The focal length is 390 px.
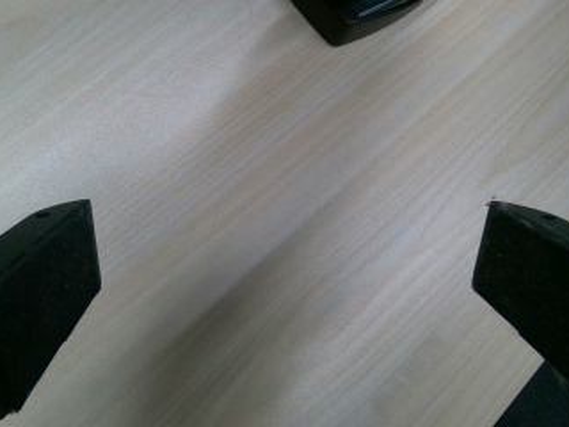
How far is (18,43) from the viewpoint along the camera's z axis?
139 millimetres

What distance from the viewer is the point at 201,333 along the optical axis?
13.6 cm

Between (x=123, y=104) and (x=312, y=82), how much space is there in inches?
3.02

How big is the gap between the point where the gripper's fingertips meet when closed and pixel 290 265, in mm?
40

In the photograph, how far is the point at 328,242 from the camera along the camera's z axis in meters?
0.152

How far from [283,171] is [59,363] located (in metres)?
0.104

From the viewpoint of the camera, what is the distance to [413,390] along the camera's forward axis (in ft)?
0.490

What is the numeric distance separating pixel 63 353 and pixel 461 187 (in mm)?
167

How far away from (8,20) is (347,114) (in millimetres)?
138

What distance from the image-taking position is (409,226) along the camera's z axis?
0.530 feet

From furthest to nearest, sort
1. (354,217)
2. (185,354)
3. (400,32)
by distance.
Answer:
1. (400,32)
2. (354,217)
3. (185,354)

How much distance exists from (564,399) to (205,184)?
16.7cm

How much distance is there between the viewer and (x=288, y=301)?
5.70 inches

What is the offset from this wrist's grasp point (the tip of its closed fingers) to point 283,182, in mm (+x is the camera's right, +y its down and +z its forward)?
(-3, -14, 41)

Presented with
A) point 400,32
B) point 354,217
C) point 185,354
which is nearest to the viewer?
point 185,354

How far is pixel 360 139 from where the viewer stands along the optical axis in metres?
0.163

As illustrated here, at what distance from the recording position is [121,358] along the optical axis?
0.128 m

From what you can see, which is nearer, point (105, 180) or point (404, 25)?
point (105, 180)

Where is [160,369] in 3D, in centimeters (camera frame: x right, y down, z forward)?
(-4.3, 5.4, 13.0)

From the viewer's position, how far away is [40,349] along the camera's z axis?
65mm

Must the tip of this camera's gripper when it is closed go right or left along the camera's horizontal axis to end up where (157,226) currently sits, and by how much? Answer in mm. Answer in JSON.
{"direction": "left", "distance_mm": 49}

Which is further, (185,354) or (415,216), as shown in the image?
(415,216)

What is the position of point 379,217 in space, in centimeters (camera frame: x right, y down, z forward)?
(3.8, 0.2, 15.9)

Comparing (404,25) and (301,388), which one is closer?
(301,388)

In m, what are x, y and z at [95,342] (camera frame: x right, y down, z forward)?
(-0.065, 0.044, 0.127)

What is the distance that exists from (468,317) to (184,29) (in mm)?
164

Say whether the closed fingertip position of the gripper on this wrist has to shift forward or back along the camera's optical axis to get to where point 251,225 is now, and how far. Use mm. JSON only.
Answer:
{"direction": "forward", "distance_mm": 35}
